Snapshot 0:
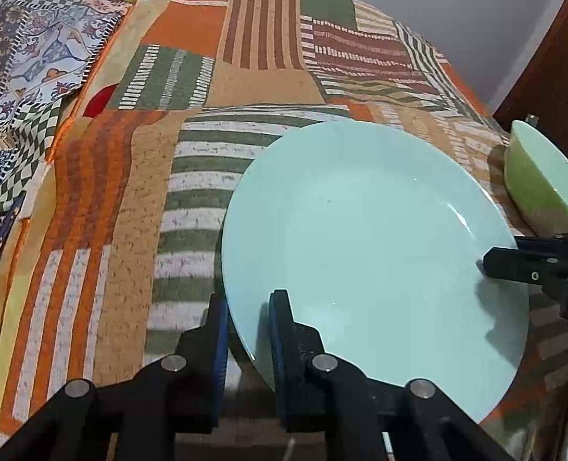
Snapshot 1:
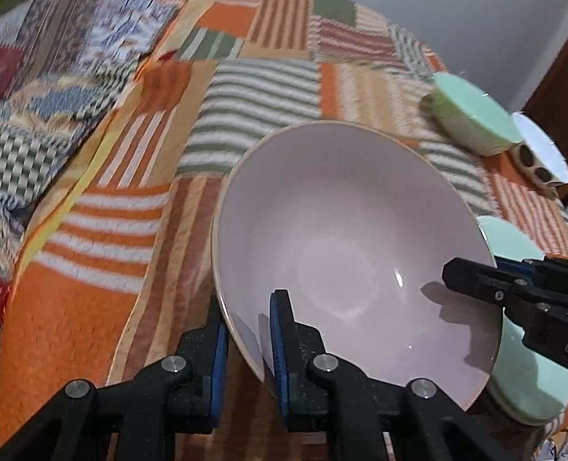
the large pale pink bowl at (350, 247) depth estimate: 0.18 metres.
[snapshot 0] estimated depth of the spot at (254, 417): 0.11 metres.
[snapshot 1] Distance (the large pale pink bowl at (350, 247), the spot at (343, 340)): 0.05 metres.
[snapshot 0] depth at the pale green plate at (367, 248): 0.16 metres.
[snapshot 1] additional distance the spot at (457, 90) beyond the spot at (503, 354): 0.20 metres.
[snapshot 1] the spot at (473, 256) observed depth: 0.17 metres.
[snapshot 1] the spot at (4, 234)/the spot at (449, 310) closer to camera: The spot at (449, 310).
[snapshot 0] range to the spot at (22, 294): 0.15 metres.
